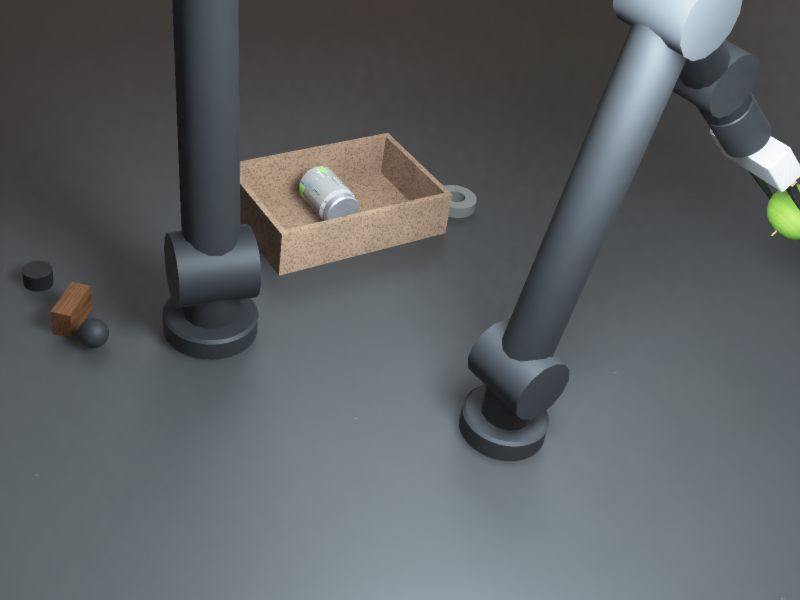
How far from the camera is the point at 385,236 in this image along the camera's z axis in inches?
64.73

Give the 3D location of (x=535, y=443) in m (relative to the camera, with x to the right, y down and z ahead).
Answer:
(0.171, 0.181, 1.331)

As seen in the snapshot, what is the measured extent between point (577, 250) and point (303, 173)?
673mm

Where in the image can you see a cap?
(37, 276)

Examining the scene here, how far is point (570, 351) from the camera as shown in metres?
1.524

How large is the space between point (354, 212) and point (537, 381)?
20.85 inches

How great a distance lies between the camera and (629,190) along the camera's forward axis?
6.223 feet

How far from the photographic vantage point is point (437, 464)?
131.9 centimetres

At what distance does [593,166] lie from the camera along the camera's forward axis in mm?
1138

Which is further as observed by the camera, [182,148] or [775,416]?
[775,416]

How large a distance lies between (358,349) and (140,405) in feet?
1.012

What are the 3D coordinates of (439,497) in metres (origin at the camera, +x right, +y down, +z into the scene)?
(0.048, 0.239, 1.278)

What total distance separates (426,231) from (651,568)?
2.194ft

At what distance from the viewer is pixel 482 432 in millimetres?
1324

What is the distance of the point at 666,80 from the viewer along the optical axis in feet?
3.551

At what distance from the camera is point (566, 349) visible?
1527 millimetres

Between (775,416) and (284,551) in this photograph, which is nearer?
(284,551)
